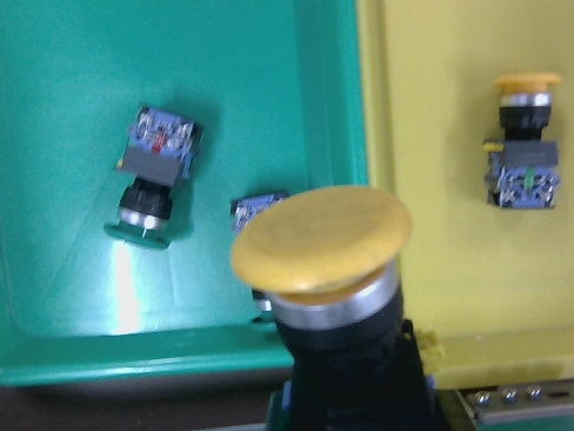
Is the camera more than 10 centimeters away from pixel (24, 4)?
yes
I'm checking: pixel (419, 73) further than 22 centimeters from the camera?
yes
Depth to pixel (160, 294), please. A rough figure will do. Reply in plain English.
Roughly 35 centimeters.
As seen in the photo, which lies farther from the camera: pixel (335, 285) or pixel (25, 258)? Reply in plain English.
Looks like pixel (25, 258).
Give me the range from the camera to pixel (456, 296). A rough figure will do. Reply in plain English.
Looks like 35 centimeters.
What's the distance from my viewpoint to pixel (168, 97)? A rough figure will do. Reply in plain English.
34 centimeters.
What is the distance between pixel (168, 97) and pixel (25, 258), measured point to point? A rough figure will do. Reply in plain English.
Straight line: 14 centimeters.
